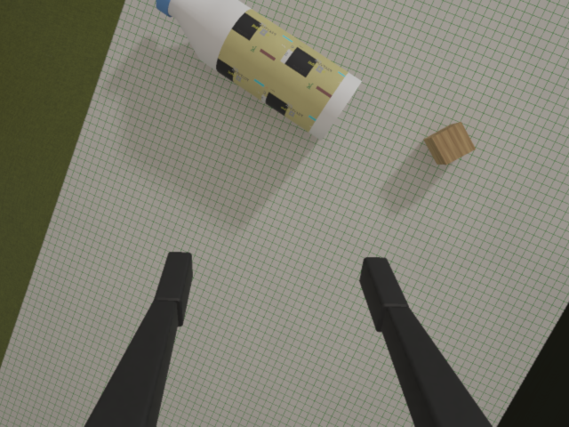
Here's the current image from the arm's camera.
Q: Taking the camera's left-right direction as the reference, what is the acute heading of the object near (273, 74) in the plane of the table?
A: 34°
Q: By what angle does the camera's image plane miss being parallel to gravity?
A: 83°
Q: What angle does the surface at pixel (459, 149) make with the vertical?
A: 90°
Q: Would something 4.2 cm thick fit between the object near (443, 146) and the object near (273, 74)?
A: yes
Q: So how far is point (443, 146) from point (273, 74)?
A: 17.7 cm
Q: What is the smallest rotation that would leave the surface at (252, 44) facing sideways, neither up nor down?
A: 86°
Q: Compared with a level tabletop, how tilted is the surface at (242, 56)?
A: 21°
